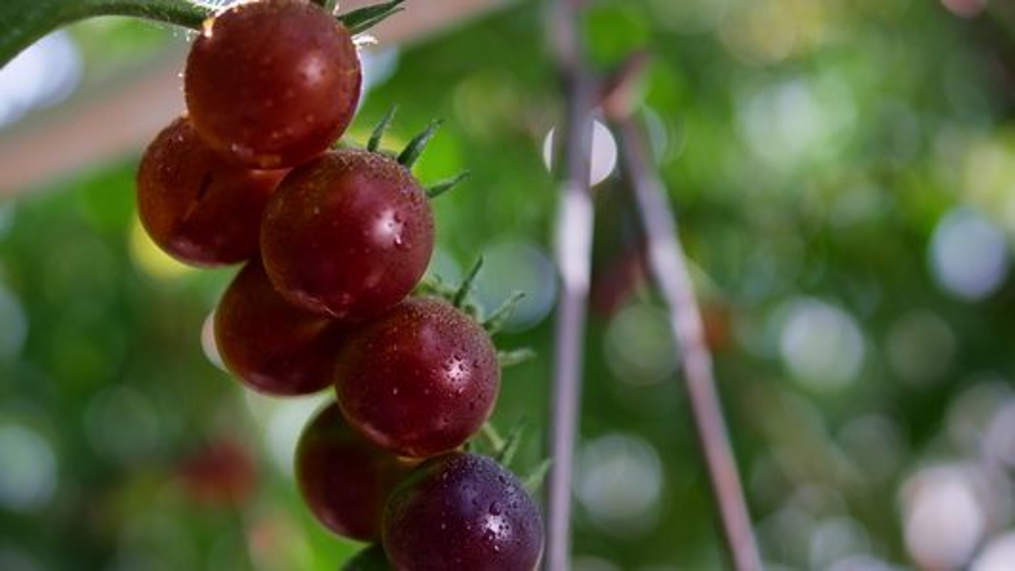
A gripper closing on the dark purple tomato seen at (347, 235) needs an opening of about 3 cm.
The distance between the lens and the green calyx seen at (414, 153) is 28 cm.
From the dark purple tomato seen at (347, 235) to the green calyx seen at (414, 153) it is 2 cm.
